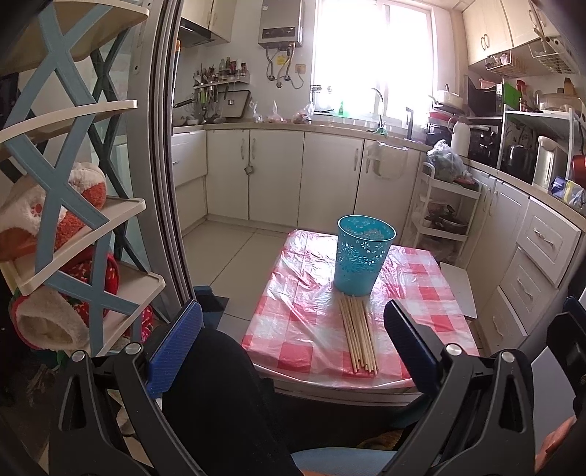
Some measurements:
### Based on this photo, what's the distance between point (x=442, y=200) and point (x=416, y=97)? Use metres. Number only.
0.99

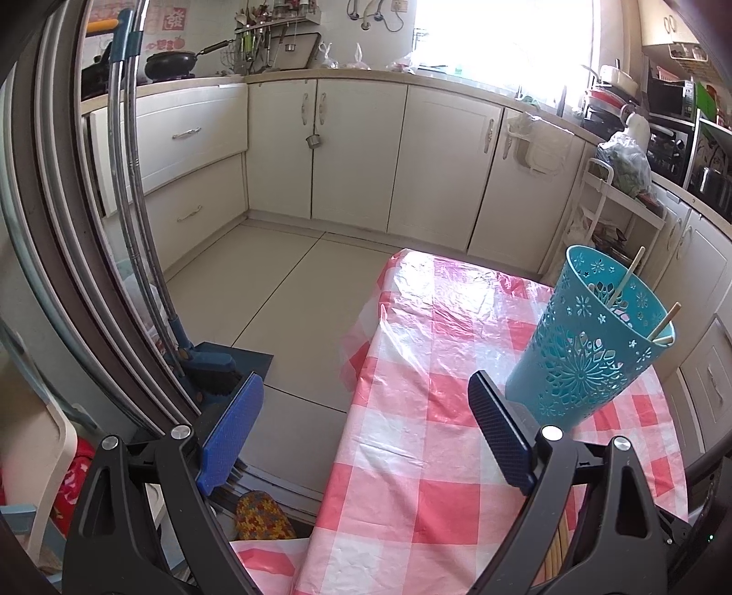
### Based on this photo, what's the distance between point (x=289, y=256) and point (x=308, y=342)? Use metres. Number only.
0.49

